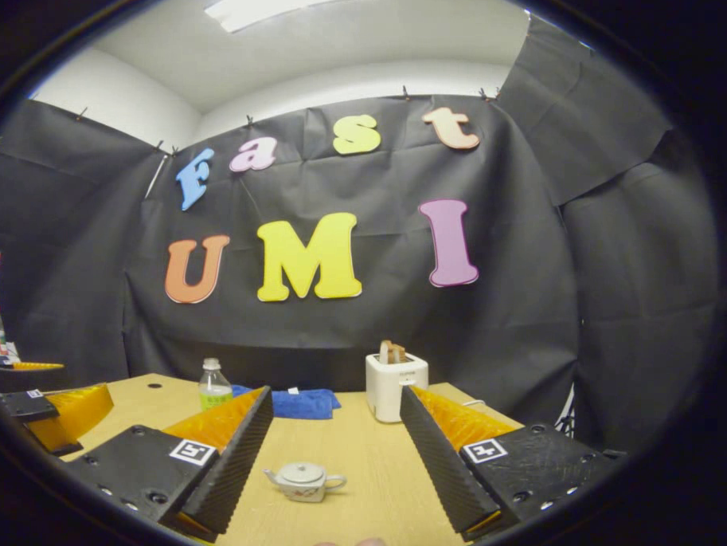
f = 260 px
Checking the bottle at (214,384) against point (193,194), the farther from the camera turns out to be point (193,194).
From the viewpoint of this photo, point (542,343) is 618 mm away.
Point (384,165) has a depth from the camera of 884 mm.
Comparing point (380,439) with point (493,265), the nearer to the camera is point (380,439).
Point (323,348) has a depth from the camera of 736 mm.
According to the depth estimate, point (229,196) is 918 mm from the camera.
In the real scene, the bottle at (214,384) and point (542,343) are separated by 865 mm, point to point.
